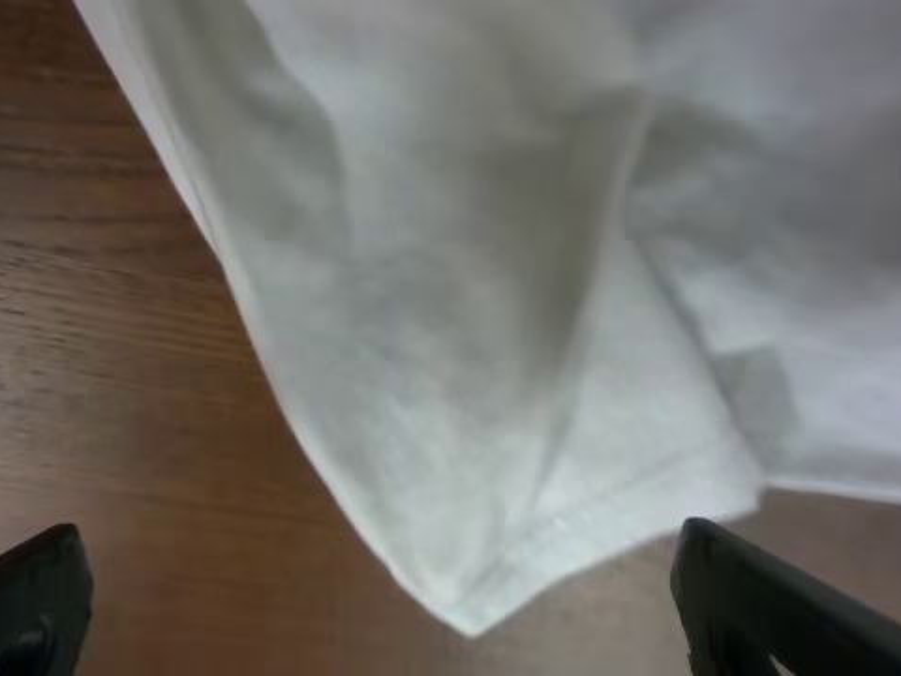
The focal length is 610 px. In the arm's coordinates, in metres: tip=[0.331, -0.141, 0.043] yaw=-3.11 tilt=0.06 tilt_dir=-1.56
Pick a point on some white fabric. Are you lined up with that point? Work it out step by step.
White fabric: at (395, 138)
Where the gripper would land: (383, 408)
Error right in the picture: about 0.002 m
Error up in the picture: about 0.058 m
Picture right, in the arm's axes = (cos(yaw), sin(yaw)) = (cos(-3.11), sin(-3.11)) = (-1.000, -0.032)
Picture up, in the arm's axes = (-sin(yaw), cos(yaw)) = (0.032, -1.000)
Move = error right * picture right + error up * picture up = 0.002 * (-1.000, -0.032) + 0.058 * (0.032, -1.000) = (0.000, -0.058) m
Goal = tip + move = (0.331, -0.141) + (0.000, -0.058) = (0.331, -0.199) m
Distance to move = sqrt(0.000^2 + (-0.058)^2) = 0.058 m
Lined up (within 0.02 m)? 0.058 >= 0.02, so no
